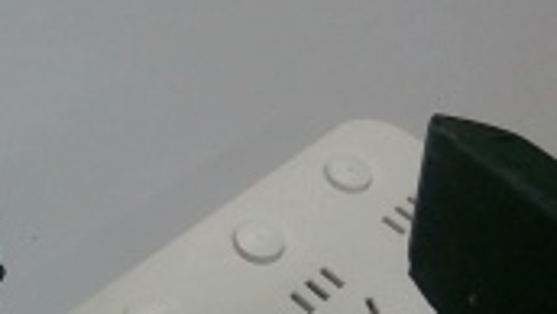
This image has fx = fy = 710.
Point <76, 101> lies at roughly 28.5 cm from the camera.
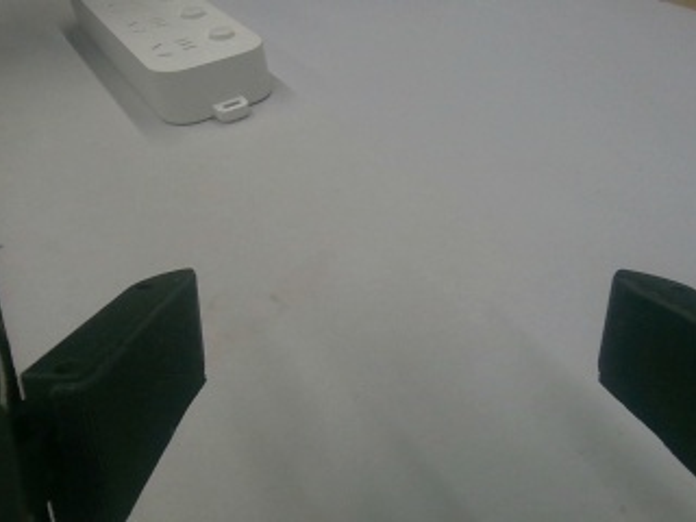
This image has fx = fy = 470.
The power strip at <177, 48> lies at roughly 25.9 cm from the camera.
